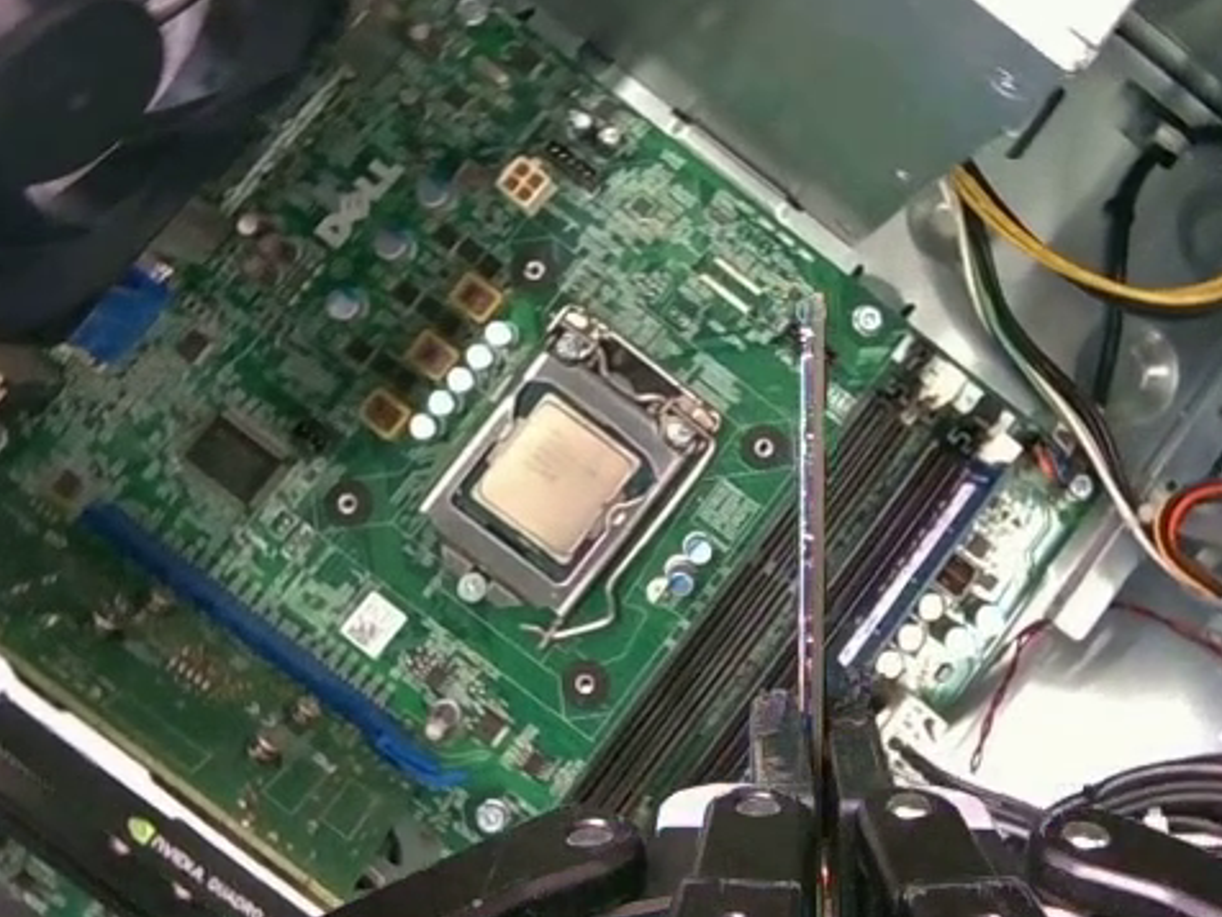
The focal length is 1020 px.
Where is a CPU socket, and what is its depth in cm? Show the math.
Pixel: (591, 450)
Edge pixels: (493, 580), (651, 364)
Apparent span = √((651 − 493)² + (580 − 364)²) = 268 px
True span ≈ 6.6 cm
Distance = focal length × true span / apparent span = 1020 × 6.6 / 268 = 25.1 cm
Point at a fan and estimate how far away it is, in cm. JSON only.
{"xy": [96, 98], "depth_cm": 16.5}
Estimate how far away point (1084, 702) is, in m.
0.28
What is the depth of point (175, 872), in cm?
18.1
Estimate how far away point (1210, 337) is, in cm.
29.0
